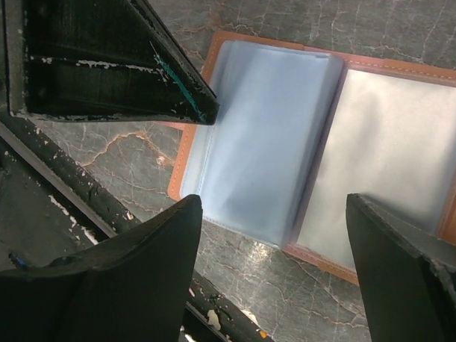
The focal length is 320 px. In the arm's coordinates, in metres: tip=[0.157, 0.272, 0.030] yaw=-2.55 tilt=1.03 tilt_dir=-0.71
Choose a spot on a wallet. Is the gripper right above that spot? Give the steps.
Wallet: pixel (340, 125)
Going straight down, the gripper lands at: (287, 200)
Gap right in the picture ≈ 0.026 m
Gap up in the picture ≈ 0.038 m
Picture right, in the arm's axes = (cos(yaw), sin(yaw)) = (cos(-2.55), sin(-2.55)) = (-0.830, -0.558)
Picture up, in the arm's axes = (-sin(yaw), cos(yaw)) = (0.558, -0.830)
Move = gap right × picture right + gap up × picture up = 0.026 × (-0.830, -0.558) + 0.038 × (0.558, -0.830) = (0.000, -0.046) m
Goal = tip + move = (0.157, 0.272) + (0.000, -0.046) = (0.157, 0.226) m
Length of the move = √(0.000² + (-0.046)²) = 0.046 m
Lined up (within 0.02 m)? 0.046 ≥ 0.02, so no
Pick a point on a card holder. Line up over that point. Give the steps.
Card holder: pixel (455, 169)
Going straight down, the gripper lands at: (287, 200)
Gap right in the picture ≈ 0.077 m
Gap up in the picture ≈ 0.014 m
Picture right, in the arm's axes = (cos(yaw), sin(yaw)) = (cos(-2.55), sin(-2.55)) = (-0.830, -0.558)
Picture up, in the arm's axes = (-sin(yaw), cos(yaw)) = (0.558, -0.830)
Move = gap right × picture right + gap up × picture up = 0.077 × (-0.830, -0.558) + 0.014 × (0.558, -0.830) = (-0.056, -0.055) m
Goal = tip + move = (0.157, 0.272) + (-0.056, -0.055) = (0.101, 0.217) m
Length of the move = √((-0.056)² + (-0.055)²) = 0.078 m
Lined up before the move (within 0.02 m)? 0.078 ≥ 0.02, so no
